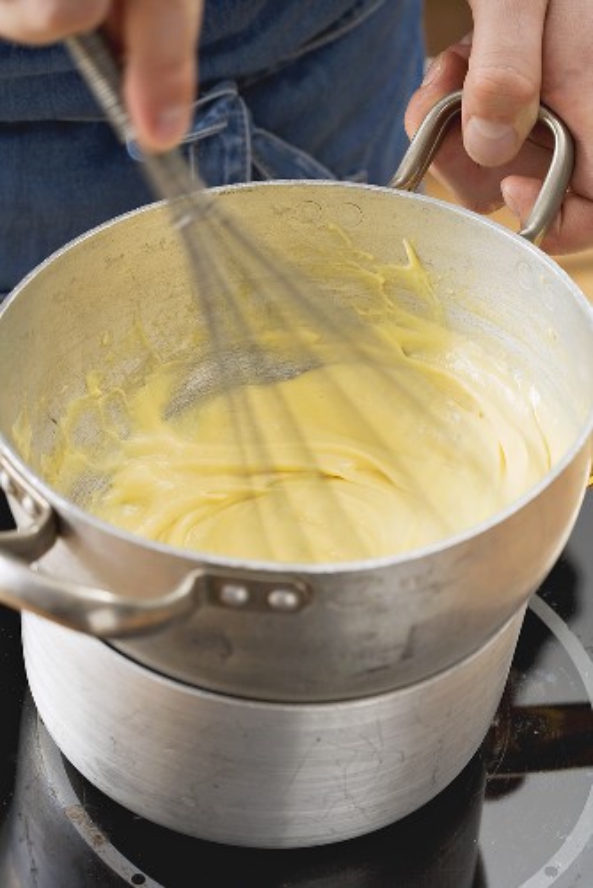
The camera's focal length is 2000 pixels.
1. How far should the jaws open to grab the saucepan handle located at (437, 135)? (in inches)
2.5
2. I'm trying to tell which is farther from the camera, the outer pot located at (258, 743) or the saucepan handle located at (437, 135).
saucepan handle
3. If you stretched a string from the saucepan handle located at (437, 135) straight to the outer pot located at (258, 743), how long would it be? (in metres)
0.274
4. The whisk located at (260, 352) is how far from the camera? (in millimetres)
844
